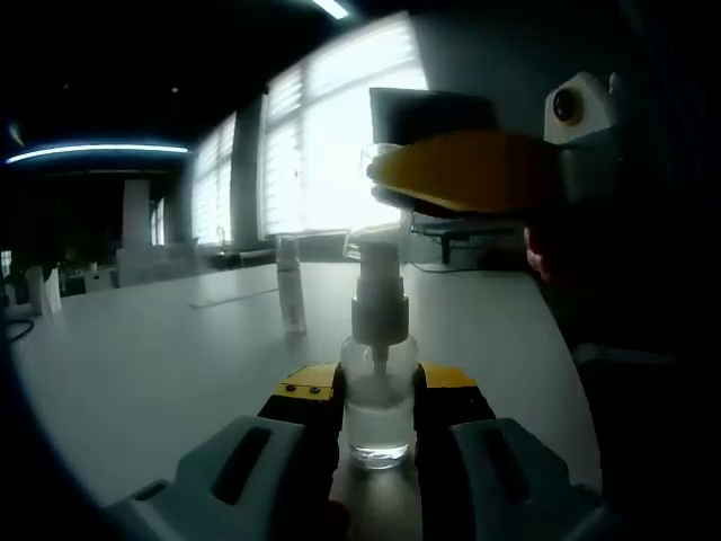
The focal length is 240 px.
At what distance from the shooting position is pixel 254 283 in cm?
66.6

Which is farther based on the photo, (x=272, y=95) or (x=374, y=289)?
(x=272, y=95)

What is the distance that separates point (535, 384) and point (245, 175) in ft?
8.956

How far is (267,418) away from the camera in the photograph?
0.060 metres

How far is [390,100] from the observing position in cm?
87.6

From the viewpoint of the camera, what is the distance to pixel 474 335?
0.244m

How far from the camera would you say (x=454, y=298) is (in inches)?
15.89

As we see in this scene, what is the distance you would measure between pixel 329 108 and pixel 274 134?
2.309 ft

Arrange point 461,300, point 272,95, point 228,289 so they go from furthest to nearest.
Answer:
1. point 272,95
2. point 228,289
3. point 461,300

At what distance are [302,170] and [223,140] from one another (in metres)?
1.793

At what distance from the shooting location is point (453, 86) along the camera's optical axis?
1.033 metres

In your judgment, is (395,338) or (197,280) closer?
(395,338)

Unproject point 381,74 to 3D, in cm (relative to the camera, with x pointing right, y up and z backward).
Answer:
(10.7, 135.4, -135.2)

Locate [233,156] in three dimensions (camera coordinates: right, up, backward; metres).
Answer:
(-1.580, 1.260, -2.345)

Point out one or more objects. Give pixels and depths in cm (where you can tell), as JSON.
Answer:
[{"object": "windows", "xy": [338, 135]}, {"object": "pump bottle", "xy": [377, 395], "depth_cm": 8.3}, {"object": "white table", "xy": [158, 362]}]

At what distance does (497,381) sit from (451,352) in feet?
0.220

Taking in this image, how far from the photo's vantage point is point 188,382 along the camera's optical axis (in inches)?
5.91

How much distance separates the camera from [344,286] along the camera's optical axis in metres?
0.571
